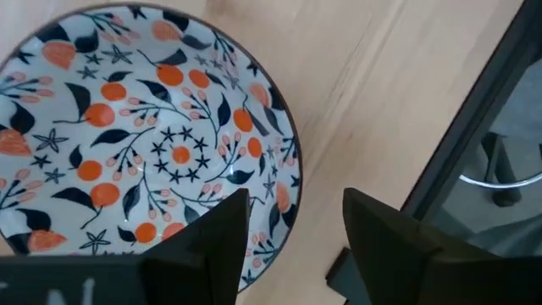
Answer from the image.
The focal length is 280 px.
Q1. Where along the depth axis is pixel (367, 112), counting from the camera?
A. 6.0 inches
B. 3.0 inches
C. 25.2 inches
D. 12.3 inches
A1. A

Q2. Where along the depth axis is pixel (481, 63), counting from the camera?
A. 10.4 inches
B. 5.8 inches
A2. B

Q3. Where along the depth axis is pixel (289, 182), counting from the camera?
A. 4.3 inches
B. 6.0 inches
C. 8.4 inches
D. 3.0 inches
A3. A

